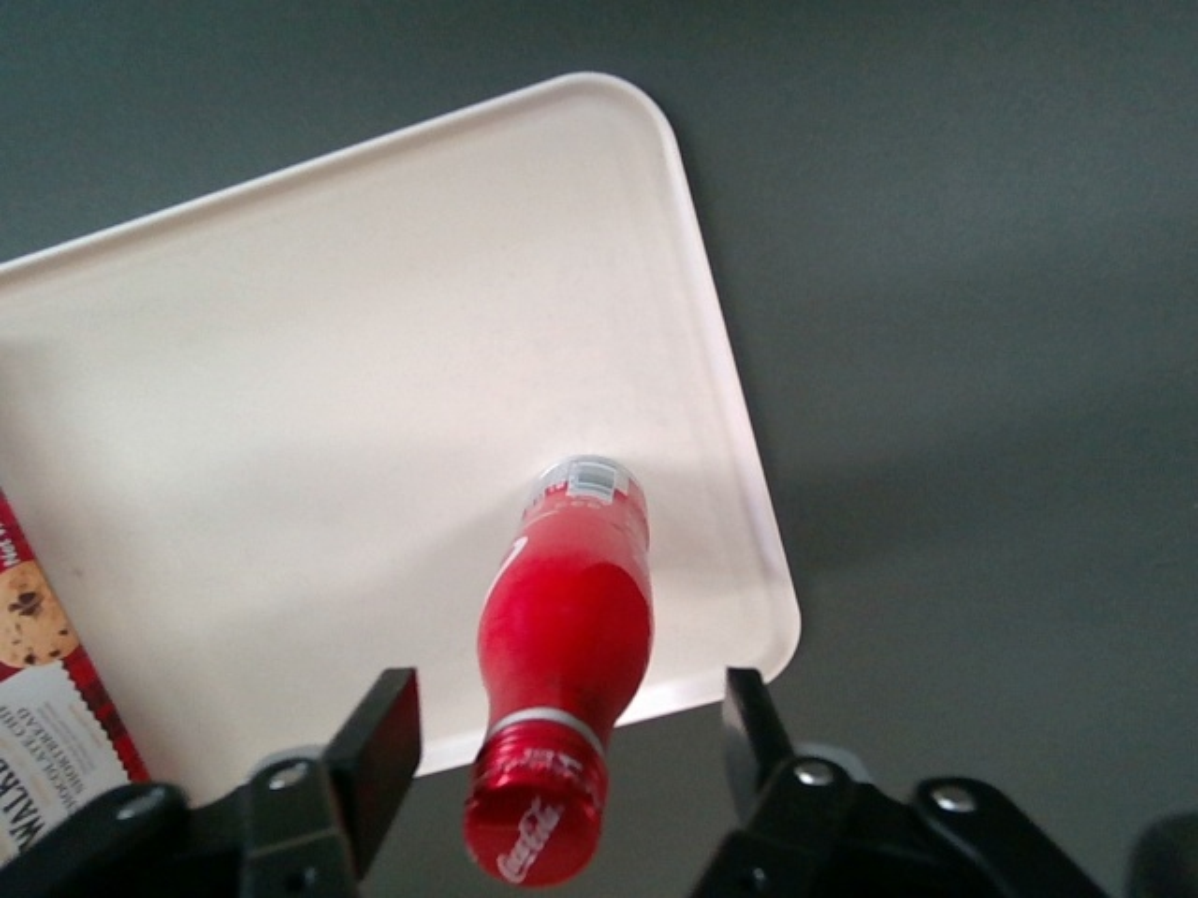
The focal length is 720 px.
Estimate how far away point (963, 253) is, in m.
0.28
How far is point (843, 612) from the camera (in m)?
0.32
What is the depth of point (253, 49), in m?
0.27
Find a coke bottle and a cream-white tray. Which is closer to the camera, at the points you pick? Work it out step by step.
Coke bottle: at (562, 618), depth ≈ 17.0 cm
Cream-white tray: at (337, 412), depth ≈ 29.8 cm
Compare the depths: 17.0 < 29.8
Closer to the camera: coke bottle
